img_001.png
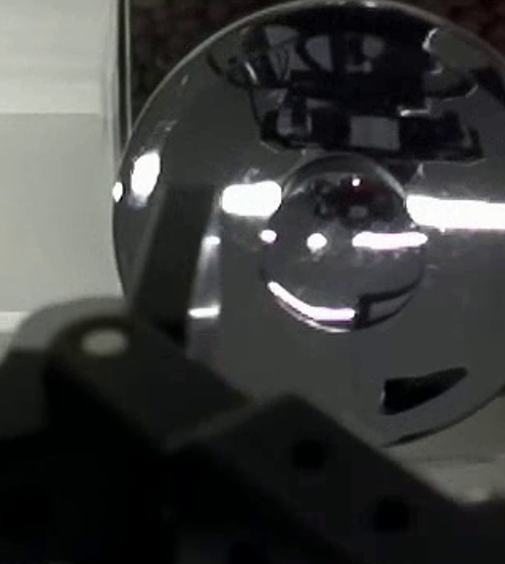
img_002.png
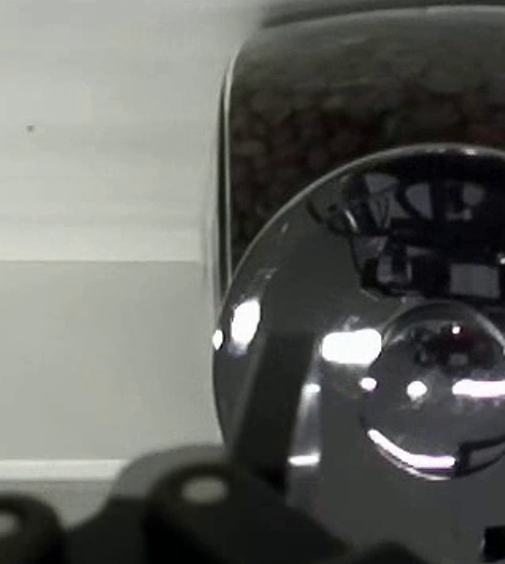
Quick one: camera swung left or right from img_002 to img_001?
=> right
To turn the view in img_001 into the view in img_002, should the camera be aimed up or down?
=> up
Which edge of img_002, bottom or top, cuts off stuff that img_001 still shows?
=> bottom
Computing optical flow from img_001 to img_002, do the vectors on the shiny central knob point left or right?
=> right
